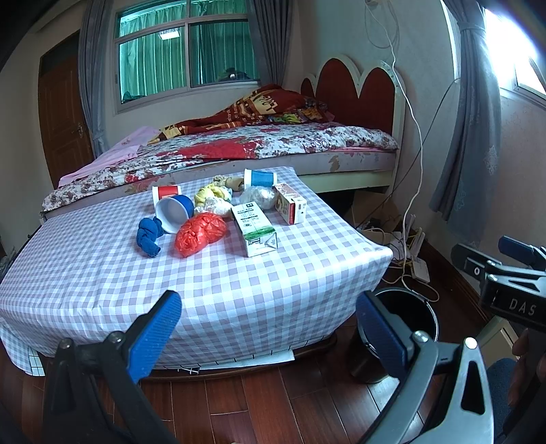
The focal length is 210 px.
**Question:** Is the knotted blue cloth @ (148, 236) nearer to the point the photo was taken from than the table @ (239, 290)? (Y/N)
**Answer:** N.

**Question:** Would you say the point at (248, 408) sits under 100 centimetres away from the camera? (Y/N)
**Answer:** Y.

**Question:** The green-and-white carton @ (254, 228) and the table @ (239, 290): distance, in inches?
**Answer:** ~4.3 inches.

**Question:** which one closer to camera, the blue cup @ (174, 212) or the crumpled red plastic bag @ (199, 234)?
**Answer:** The crumpled red plastic bag.

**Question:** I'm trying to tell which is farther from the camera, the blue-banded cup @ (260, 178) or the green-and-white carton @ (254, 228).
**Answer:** The blue-banded cup.

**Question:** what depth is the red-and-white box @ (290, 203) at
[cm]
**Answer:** ~39.0 centimetres.

